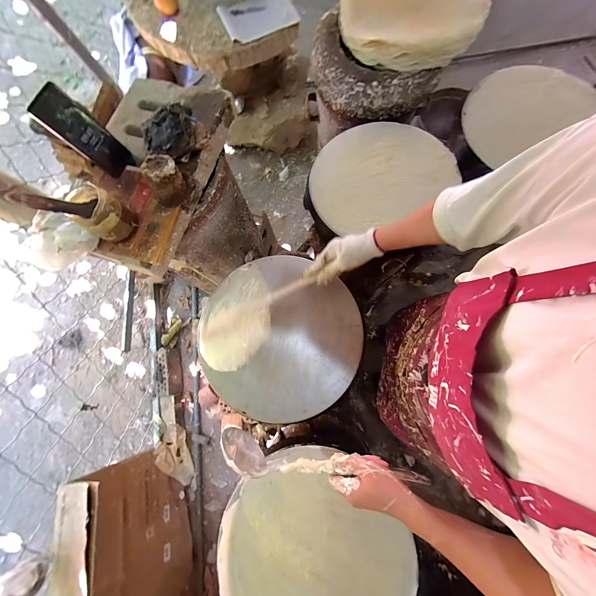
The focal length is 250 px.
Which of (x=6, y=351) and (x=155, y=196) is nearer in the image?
(x=155, y=196)

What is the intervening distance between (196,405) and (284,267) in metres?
1.112

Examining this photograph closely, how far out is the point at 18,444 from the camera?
1548 millimetres

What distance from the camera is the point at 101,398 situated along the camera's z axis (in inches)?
60.77

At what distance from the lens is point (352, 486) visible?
1.241ft

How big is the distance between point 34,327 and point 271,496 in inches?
82.30

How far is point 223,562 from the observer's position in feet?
1.680

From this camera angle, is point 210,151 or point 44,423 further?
point 44,423

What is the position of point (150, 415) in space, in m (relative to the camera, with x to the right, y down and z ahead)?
(-0.872, 0.691, 1.496)

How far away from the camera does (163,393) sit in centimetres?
135.0

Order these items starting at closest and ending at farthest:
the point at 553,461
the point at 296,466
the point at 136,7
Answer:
the point at 553,461 → the point at 296,466 → the point at 136,7

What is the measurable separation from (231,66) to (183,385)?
1.493m

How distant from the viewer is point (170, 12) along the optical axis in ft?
3.436

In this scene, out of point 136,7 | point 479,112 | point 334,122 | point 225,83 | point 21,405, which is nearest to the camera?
point 479,112

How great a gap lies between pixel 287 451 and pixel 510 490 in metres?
0.433

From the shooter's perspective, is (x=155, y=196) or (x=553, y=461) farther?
(x=155, y=196)

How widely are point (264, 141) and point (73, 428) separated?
2115 millimetres

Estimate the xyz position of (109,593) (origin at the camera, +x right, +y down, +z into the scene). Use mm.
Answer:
(-699, 1095, 943)

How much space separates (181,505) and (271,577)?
1047 millimetres

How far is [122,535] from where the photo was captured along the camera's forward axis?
1.058 m

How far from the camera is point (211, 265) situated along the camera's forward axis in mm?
833

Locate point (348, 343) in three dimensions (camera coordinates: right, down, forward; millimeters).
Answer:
(118, 105, 594)

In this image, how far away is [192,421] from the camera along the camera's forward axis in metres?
1.356
